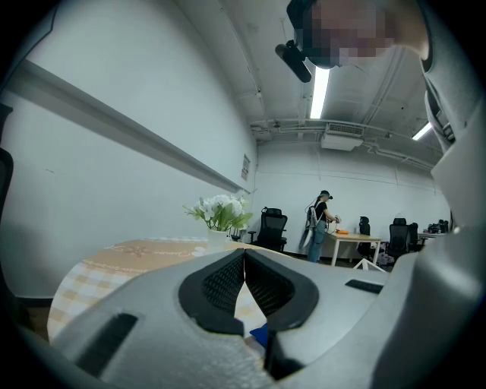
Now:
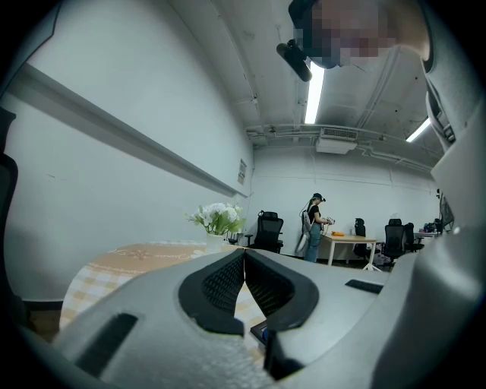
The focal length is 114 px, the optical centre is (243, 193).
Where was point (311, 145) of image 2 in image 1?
[316, 141]
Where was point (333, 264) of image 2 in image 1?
[337, 262]
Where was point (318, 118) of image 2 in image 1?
[324, 113]
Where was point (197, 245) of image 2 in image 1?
[198, 242]
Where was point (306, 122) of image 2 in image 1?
[311, 117]
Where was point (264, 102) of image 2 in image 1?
[268, 96]
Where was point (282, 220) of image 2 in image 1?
[286, 217]
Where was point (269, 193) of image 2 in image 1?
[273, 189]
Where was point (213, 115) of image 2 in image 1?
[216, 108]
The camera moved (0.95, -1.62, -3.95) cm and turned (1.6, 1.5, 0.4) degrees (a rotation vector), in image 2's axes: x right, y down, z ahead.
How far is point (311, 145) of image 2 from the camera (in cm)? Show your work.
In image 1: (316, 141)
Lens distortion: too large to triangulate
Depth ≈ 270.7 cm
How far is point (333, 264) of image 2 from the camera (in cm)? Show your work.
In image 1: (337, 262)
Lens distortion: too large to triangulate
Depth ≈ 204.2 cm
